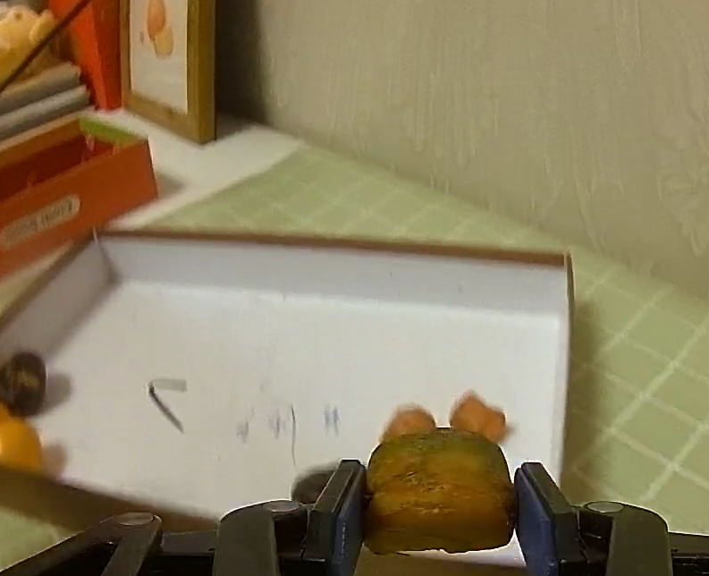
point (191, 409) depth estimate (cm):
35.4
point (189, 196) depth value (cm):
60.1
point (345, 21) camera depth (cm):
59.0
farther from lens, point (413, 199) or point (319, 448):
point (413, 199)
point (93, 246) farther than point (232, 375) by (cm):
8.5
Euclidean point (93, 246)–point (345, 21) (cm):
30.9
